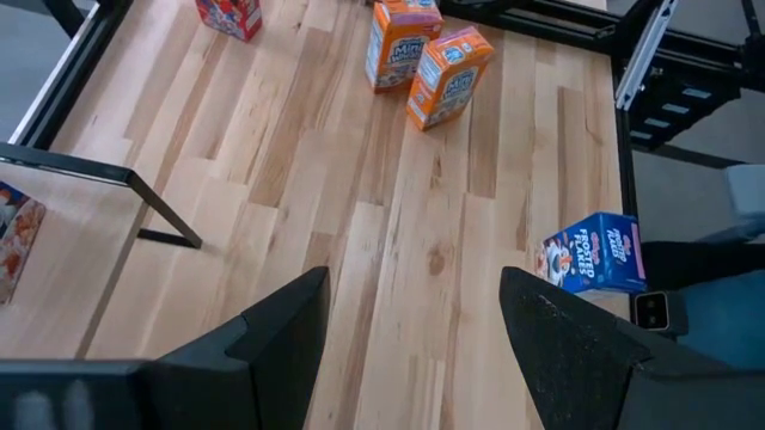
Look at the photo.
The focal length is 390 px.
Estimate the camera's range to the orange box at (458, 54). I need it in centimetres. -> 42.7cm
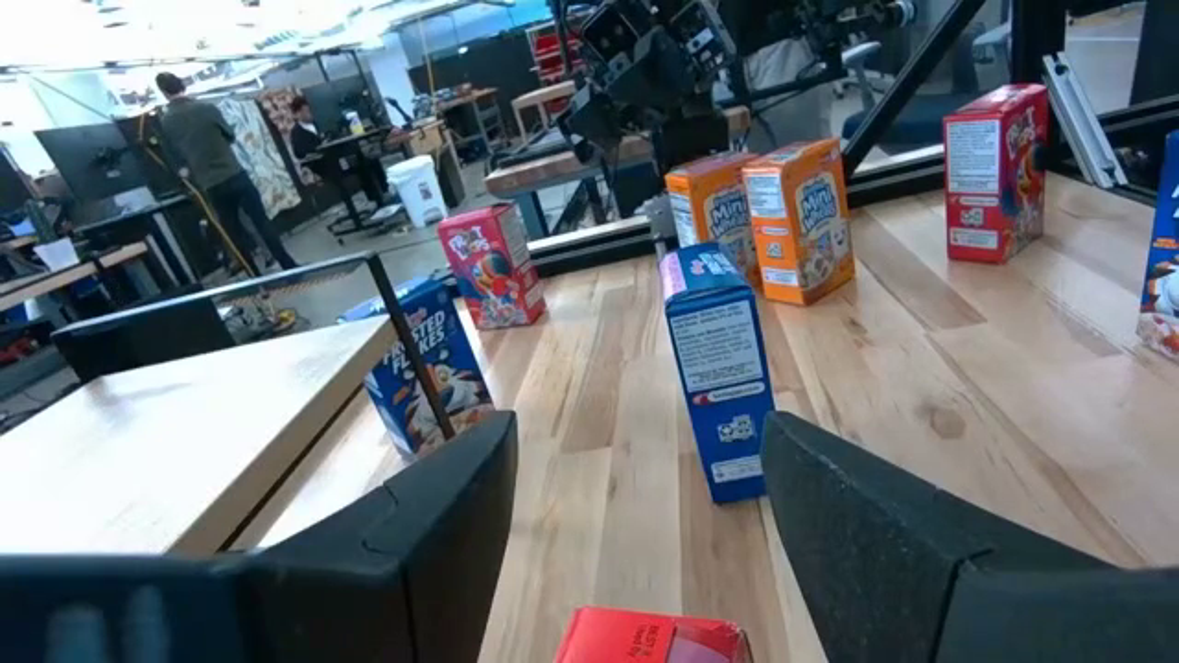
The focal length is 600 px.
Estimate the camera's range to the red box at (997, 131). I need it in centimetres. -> 43.5cm
